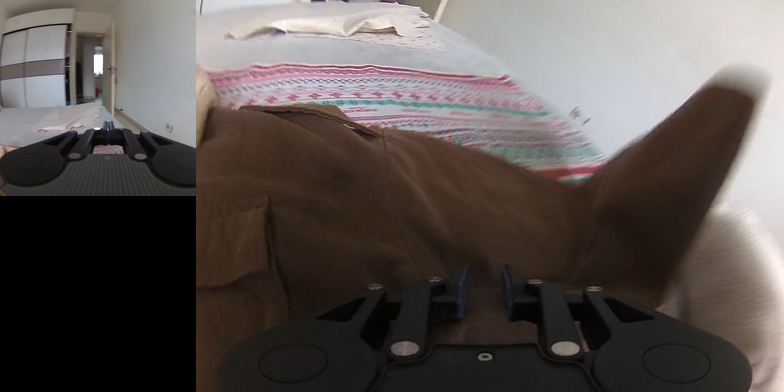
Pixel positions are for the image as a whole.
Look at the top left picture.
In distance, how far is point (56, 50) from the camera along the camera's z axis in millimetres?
1887

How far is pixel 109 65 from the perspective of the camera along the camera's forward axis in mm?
2086

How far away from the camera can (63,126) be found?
0.778 metres

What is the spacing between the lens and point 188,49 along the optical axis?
62.9cm

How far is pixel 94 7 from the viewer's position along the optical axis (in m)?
1.952

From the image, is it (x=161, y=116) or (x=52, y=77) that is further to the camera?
(x=52, y=77)

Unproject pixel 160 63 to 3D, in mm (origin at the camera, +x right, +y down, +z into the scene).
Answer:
(637, -361, 982)

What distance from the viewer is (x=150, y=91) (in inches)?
47.24

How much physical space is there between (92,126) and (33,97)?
1662mm

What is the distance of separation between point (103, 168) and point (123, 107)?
1.866 meters

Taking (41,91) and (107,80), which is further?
(107,80)

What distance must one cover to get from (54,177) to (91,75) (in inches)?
149.78

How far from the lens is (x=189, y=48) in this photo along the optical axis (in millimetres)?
617

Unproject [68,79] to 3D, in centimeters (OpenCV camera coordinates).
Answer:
(-56.6, -35.0, 206.2)

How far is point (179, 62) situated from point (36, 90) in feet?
7.317

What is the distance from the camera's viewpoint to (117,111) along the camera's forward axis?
2059 mm
